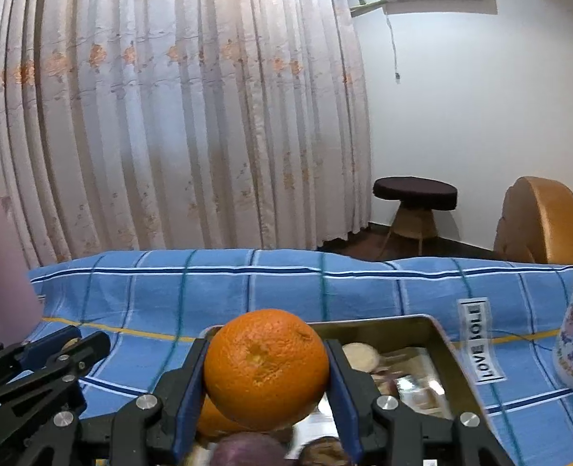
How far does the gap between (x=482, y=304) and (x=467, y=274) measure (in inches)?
1.43

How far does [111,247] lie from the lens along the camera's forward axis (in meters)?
0.966

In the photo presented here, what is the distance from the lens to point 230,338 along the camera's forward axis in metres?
0.094

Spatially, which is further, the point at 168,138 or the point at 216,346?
the point at 168,138

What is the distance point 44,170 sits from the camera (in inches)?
27.20

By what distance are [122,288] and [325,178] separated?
179.3 centimetres

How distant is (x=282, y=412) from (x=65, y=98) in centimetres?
110.3

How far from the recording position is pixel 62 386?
8.8 cm

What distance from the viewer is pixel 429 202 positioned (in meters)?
1.723

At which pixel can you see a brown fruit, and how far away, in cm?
(327, 463), 12.9 cm

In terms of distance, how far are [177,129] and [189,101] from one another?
5.99 inches

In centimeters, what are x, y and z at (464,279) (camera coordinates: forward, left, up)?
(26.1, -18.7, -4.2)

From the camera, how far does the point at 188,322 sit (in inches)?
11.36

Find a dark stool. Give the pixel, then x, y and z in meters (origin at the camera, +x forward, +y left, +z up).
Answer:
(414, 201), at (1.767, -0.840, 0.223)

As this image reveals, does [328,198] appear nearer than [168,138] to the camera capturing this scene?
No

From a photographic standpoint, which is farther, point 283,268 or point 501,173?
point 501,173

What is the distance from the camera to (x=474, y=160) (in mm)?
1895

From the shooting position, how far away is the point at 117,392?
0.206m

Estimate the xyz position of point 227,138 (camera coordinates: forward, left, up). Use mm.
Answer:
(1268, 262, 438)

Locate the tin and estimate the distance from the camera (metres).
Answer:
(445, 348), 0.191 metres
